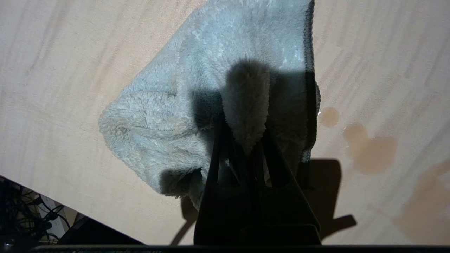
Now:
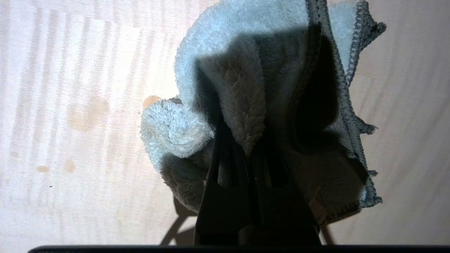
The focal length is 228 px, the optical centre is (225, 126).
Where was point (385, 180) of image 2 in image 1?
out of view
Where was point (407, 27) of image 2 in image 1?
out of view
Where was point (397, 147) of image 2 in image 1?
out of view
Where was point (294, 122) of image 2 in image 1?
moved
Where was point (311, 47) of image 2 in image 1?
moved
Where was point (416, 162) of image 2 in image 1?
out of view
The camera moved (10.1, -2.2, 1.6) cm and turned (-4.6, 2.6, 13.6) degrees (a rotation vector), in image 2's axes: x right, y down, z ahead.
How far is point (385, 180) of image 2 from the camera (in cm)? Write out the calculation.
In image 1: out of view, so can't triangulate
Estimated depth ~ 16.8 cm
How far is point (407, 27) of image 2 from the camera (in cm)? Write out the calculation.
In image 1: out of view, so can't triangulate
Estimated depth ~ 14.3 cm
